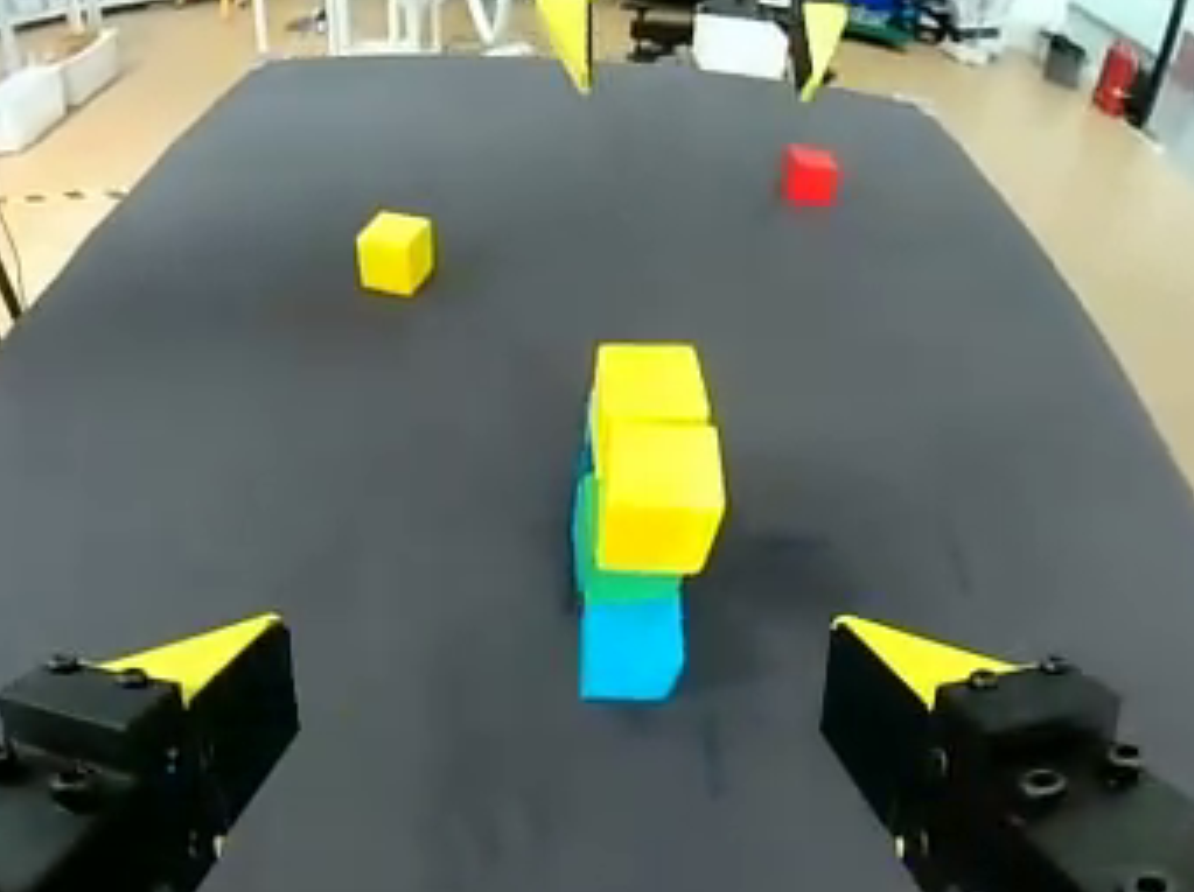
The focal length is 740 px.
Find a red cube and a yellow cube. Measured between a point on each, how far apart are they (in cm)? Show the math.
Red cube: at (810, 169), depth ≈ 47.2 cm
Yellow cube: at (660, 519), depth ≈ 18.8 cm
Offset across the image ≈ 21.9 cm
Depth offset = 47.2 - 18.8 = 28.4 cm
Distance = √(offset across the image² + depth offset²) = √(21.9² + 28.4²) = 35.9 cm
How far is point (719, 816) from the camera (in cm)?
20.1
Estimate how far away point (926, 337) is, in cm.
38.9
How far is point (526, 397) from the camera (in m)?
0.34
